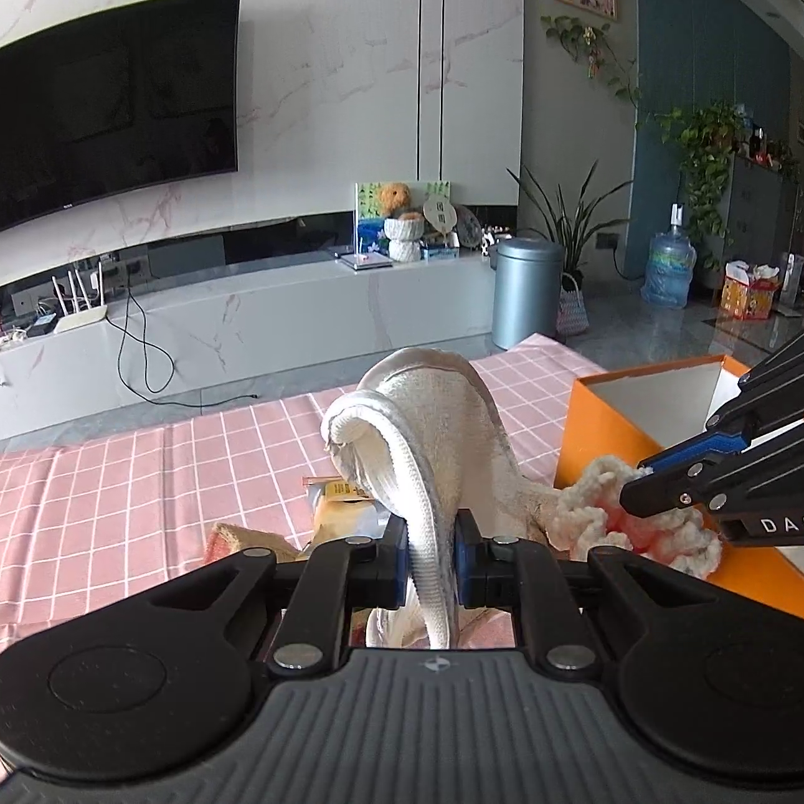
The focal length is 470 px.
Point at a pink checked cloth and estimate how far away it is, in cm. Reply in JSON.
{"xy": [52, 535], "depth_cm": 32.6}
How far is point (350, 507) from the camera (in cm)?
32.7
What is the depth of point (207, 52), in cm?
103.1
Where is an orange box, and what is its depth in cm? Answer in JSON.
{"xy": [615, 420], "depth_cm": 31.1}
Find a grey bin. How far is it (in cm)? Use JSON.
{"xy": [529, 265], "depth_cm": 153.8}
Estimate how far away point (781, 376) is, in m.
0.148
